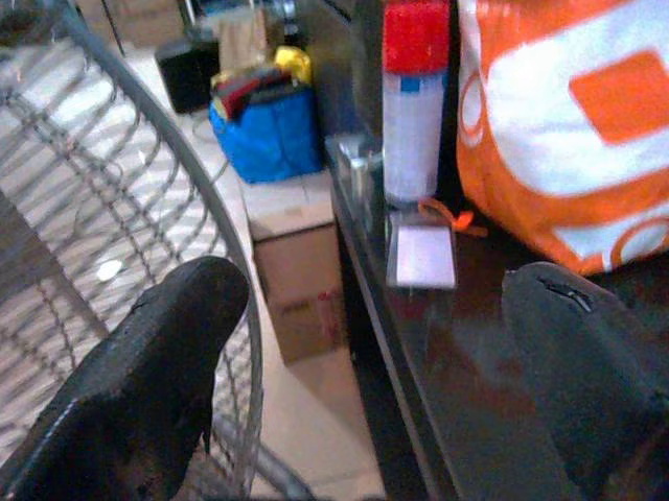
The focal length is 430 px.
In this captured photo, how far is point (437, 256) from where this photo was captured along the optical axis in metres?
0.404

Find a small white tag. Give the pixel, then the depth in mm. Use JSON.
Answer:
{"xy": [423, 256], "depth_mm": 405}

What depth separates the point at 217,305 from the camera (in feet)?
0.289

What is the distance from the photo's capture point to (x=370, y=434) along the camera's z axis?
0.836m

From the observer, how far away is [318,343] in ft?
3.199

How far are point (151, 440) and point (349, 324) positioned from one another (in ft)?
2.771

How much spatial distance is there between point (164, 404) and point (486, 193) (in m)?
0.370

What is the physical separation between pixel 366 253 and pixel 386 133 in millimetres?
125

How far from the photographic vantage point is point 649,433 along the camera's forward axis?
0.059 m

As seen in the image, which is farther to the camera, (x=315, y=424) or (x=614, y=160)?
(x=315, y=424)

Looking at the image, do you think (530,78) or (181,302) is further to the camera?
(530,78)

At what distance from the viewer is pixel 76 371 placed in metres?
0.063

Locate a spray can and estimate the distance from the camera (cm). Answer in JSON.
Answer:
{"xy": [415, 99], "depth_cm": 39.6}

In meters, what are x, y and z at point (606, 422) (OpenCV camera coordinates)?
(0.041, 0.026, 0.066)

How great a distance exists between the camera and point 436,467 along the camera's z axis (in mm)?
288

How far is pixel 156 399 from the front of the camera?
64 mm

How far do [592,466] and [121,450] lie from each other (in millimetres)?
73

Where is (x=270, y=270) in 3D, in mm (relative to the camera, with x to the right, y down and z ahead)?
(-150, 40, 898)
